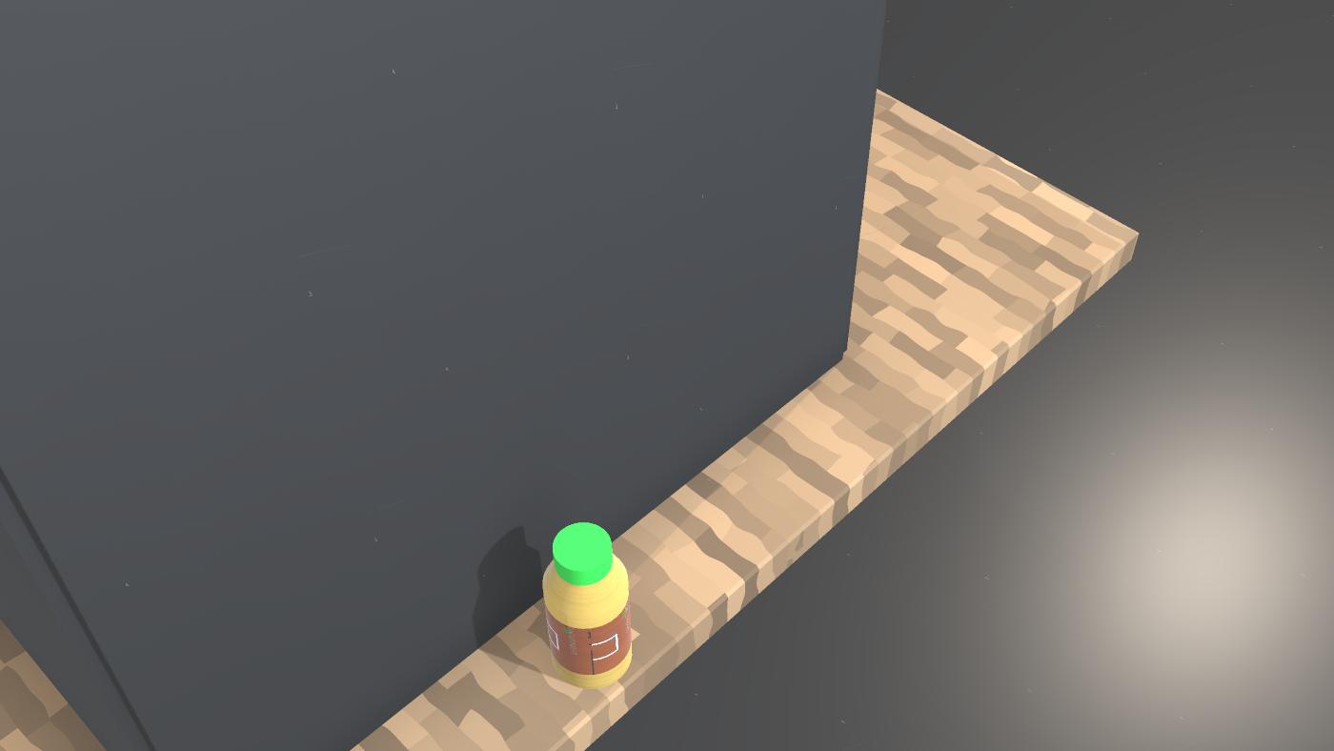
Work out how far pixel (414, 367) is from the camera's viewpoint. Measure in mm.
Answer: around 663 millimetres
What's the range from the camera to the bottle near (587, 608)? Measure in mm.
Answer: around 769 millimetres
Can you tell me which is farther away, pixel (115, 121) or pixel (211, 691)?
Answer: pixel (211, 691)
Check whether the distance from the camera to pixel (844, 297) is below 400 millimetres. Reply YES or NO.
Answer: NO
Which would the camera see as farther away: pixel (216, 192) or pixel (578, 590)?
Answer: pixel (578, 590)
How far off is pixel (445, 615) from whoever took this picture? Measure in mm.
Answer: around 796 millimetres
